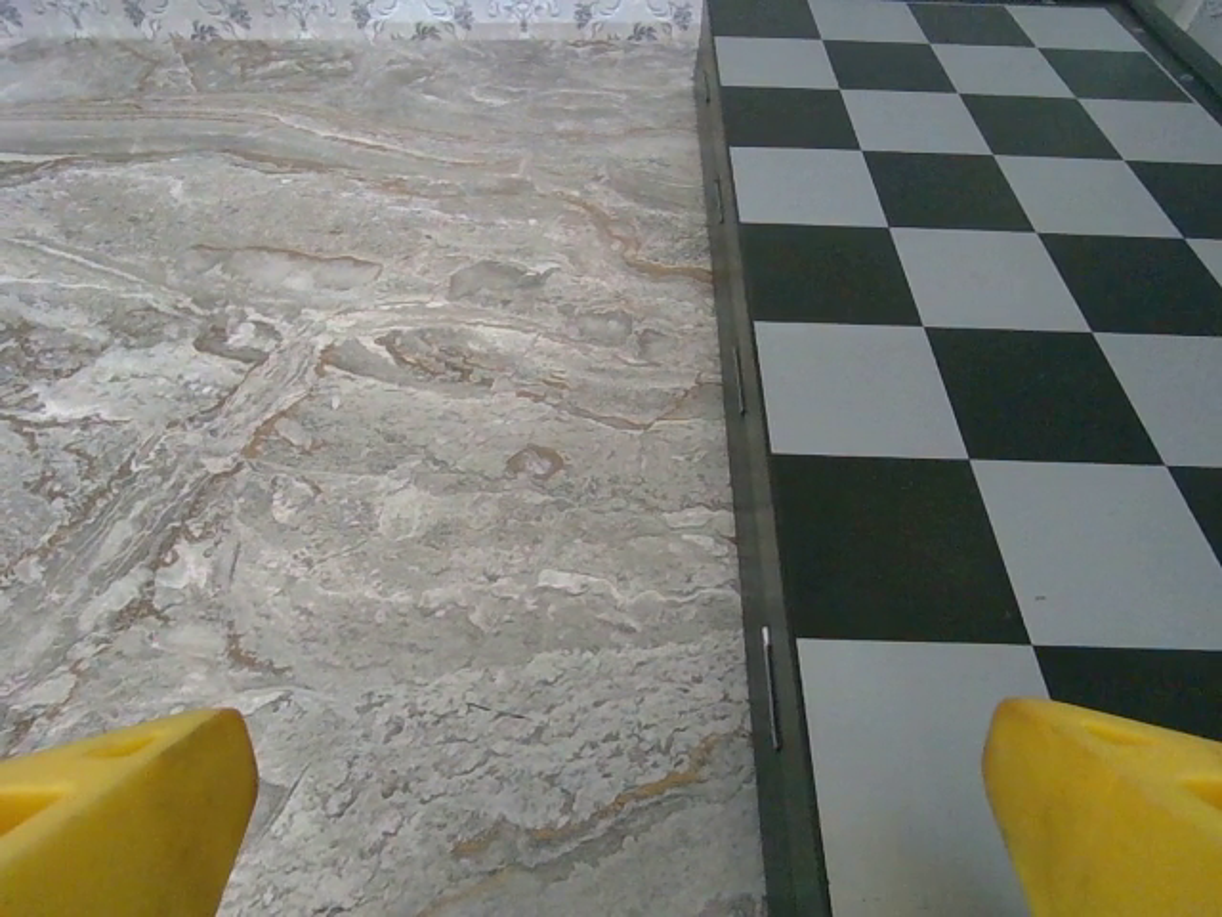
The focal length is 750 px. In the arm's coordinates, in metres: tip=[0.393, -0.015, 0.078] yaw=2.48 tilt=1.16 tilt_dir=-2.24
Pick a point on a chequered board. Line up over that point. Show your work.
Chequered board: at (955, 383)
Where the gripper would land: (616, 862)
Error right in the image ≈ 0.075 m
Error up in the image ≈ 0.084 m
Image right, in the arm's axes = (cos(yaw), sin(yaw)) = (cos(2.48), sin(2.48)) = (-0.789, 0.614)
Image up, in the arm's axes = (-sin(yaw), cos(yaw)) = (-0.614, -0.789)
Move = error right × image right + error up × image up = 0.075 × (-0.789, 0.614) + 0.084 × (-0.614, -0.789) = (-0.111, -0.020) m
Goal = tip + move = (0.393, -0.015) + (-0.111, -0.020) = (0.282, -0.035) m
Length of the move = √((-0.111)² + (-0.020)²) = 0.113 m
Lined up before moving (within 0.02 m)? 0.113 ≥ 0.02, so no
